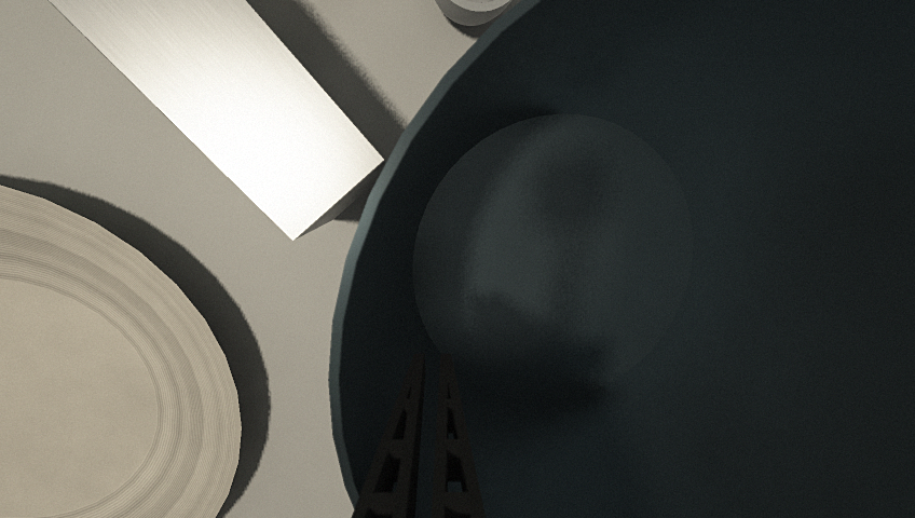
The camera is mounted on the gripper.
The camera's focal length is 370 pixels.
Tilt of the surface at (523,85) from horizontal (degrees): 79
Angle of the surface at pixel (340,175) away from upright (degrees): 90
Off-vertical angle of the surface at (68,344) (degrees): 90
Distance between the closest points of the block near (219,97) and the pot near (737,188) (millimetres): 10
